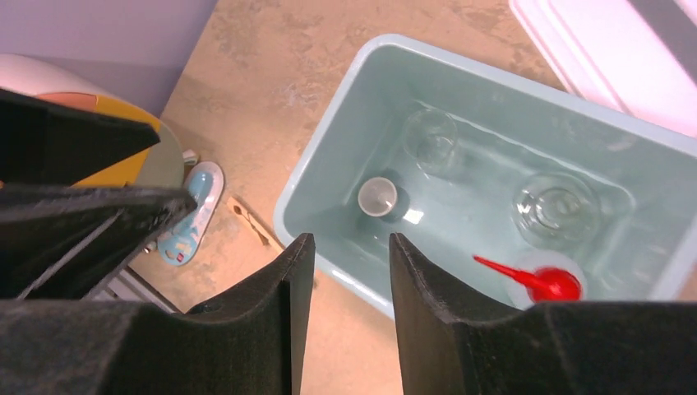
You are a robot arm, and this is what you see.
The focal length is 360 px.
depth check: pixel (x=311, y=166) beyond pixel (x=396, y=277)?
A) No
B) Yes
B) Yes
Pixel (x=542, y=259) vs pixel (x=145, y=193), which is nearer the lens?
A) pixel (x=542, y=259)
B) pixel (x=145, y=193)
B) pixel (x=145, y=193)
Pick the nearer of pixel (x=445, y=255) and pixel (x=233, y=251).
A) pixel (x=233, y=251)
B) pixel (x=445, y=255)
B) pixel (x=445, y=255)
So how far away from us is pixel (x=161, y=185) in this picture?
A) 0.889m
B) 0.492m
B) 0.492m
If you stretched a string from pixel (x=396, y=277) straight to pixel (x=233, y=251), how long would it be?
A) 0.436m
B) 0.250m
A) 0.436m
